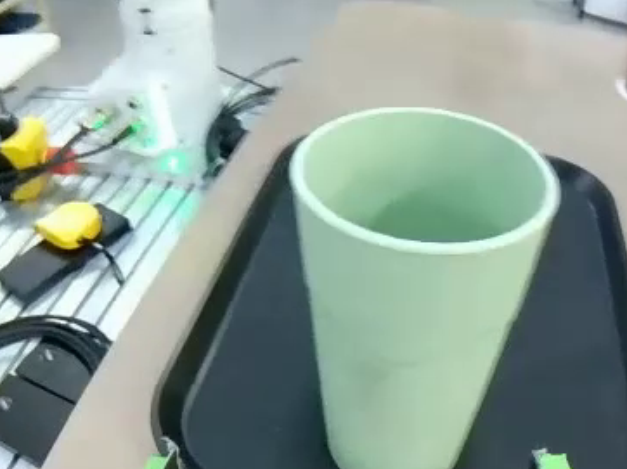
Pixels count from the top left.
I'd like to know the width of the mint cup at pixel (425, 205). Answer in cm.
7.5 cm, roughly.
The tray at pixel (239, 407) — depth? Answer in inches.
About 12.8 in from the camera.
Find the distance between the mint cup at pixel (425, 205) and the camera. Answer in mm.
Estimated at 252 mm.
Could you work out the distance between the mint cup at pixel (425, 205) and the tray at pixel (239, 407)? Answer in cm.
About 14.9 cm, straight-line.
